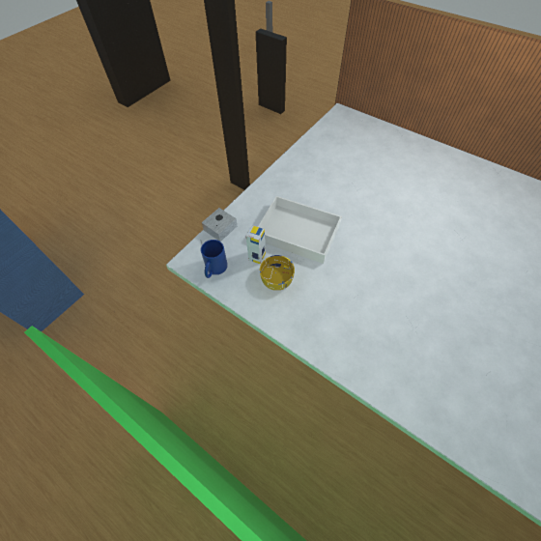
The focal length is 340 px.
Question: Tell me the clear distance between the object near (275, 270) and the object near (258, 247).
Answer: 17mm

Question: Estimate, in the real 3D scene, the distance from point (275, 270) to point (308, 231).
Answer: 184mm

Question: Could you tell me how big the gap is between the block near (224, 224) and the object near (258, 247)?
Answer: 107mm

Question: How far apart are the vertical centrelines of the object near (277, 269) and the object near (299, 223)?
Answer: 183mm

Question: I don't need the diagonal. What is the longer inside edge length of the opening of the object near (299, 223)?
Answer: 220mm

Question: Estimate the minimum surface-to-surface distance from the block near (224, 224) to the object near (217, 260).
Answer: 58mm

